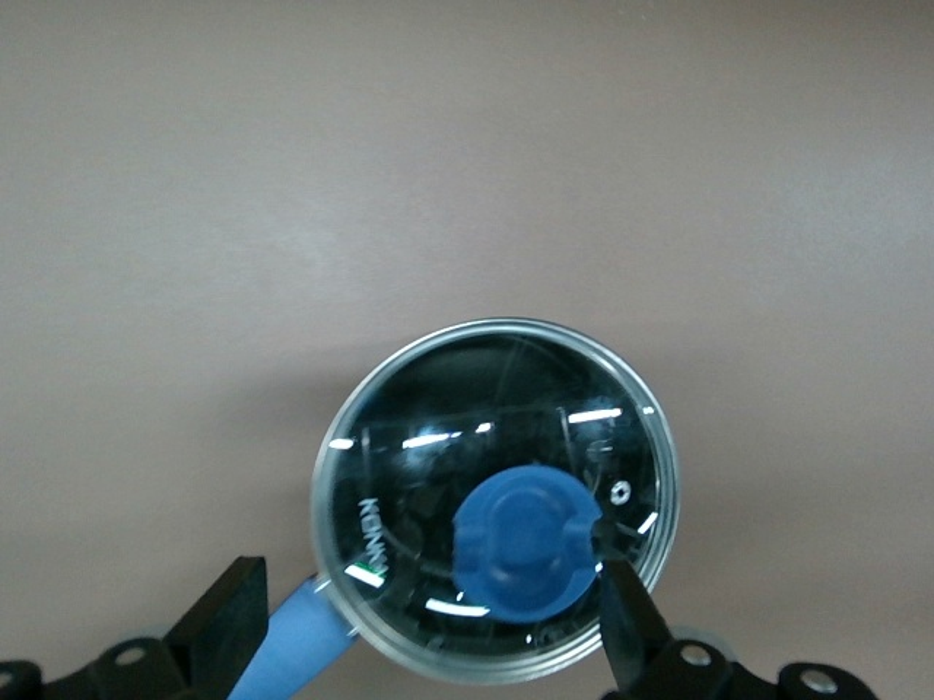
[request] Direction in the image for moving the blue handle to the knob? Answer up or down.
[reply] up
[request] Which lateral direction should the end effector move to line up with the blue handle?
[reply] left
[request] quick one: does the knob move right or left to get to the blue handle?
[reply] left
